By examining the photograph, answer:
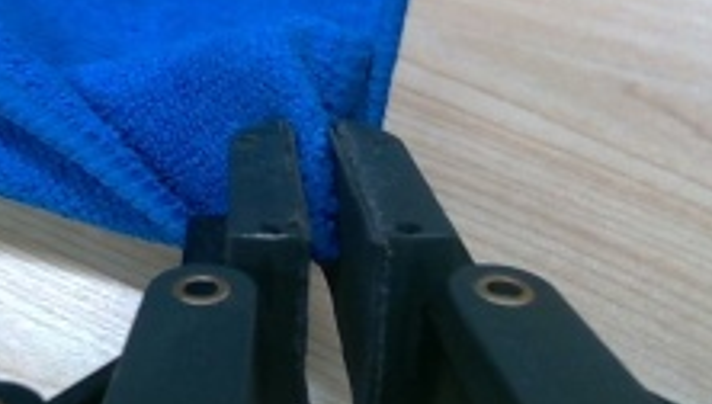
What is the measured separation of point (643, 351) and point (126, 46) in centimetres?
11.6

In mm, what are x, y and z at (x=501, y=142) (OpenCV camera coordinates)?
(29, -12, 148)

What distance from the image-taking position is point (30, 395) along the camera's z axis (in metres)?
0.058

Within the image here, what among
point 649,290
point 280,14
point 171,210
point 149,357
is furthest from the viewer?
point 280,14

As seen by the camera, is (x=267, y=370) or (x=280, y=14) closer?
(x=267, y=370)

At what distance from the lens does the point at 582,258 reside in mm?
138

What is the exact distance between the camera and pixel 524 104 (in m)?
0.153

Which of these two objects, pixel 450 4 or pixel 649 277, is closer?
pixel 649 277

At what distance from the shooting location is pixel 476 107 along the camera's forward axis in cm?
15.2

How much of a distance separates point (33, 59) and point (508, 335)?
9.3cm

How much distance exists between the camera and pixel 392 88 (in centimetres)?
15.2

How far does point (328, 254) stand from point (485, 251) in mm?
48

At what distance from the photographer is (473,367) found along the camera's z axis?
6.7cm

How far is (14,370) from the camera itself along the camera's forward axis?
0.386 ft

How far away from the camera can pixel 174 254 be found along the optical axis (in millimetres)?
123

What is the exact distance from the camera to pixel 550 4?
0.167 meters

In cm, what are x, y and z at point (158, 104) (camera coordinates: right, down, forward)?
(-3.4, -1.7, 11.4)

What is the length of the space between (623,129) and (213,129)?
87 millimetres

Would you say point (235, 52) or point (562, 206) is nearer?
point (235, 52)

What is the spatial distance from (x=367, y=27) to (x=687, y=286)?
0.266 feet

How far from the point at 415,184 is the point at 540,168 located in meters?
0.064

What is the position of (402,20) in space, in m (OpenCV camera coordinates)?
(0.010, -0.041, 0.159)

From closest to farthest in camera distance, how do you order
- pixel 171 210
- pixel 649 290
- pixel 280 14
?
1. pixel 171 210
2. pixel 649 290
3. pixel 280 14
